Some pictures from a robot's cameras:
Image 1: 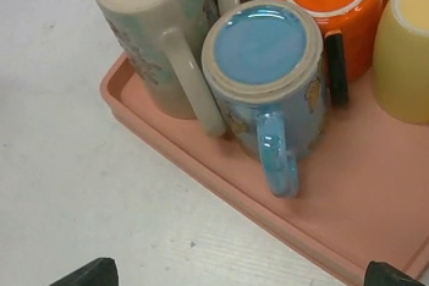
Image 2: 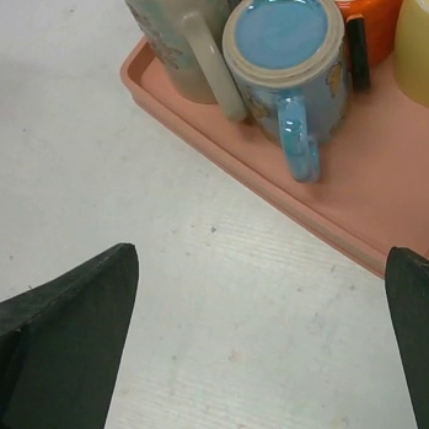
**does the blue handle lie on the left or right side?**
Right.

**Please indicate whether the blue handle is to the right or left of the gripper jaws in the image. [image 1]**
Right.

